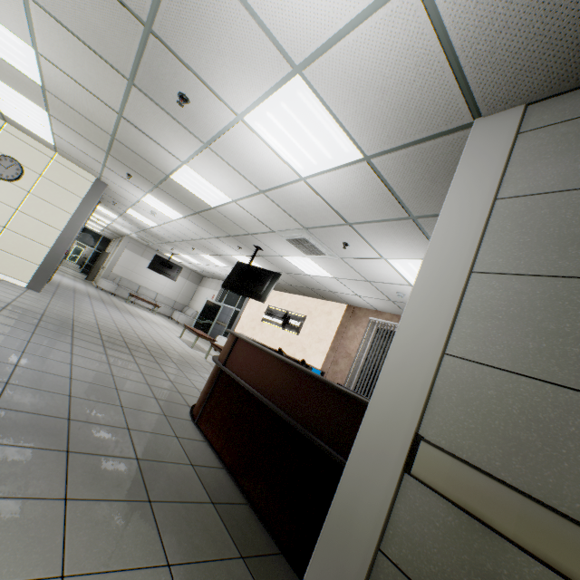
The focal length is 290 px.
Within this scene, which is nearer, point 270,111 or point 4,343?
point 270,111

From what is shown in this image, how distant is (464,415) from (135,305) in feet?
56.0

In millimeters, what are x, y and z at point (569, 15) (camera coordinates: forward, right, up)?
(1396, 1345, 1319)

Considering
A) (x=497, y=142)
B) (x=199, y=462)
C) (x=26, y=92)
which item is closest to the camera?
(x=497, y=142)

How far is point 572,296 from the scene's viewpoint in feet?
4.14

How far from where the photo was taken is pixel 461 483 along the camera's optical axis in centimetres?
121

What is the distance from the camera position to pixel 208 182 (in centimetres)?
498

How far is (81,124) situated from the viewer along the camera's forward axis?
500 cm

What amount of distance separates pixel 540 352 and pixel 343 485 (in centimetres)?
116

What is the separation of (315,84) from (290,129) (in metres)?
0.63

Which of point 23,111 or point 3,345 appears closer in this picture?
point 3,345

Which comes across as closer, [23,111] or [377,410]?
[377,410]

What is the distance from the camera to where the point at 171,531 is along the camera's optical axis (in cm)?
179

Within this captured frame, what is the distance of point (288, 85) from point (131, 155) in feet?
13.5

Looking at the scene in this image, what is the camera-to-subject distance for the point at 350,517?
1.47 metres

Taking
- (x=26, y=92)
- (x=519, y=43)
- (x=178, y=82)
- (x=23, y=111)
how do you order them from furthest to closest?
1. (x=23, y=111)
2. (x=26, y=92)
3. (x=178, y=82)
4. (x=519, y=43)

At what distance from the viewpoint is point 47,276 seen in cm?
736

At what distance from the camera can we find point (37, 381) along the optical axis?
288cm

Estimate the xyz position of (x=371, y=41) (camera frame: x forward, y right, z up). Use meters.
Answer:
(1.87, 0.52, 1.60)

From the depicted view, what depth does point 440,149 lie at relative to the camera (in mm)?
2389

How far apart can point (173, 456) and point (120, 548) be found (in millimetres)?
1141

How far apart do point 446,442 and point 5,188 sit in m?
9.65

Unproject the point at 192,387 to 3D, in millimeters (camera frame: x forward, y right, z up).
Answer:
(5148, -1730, -1730)
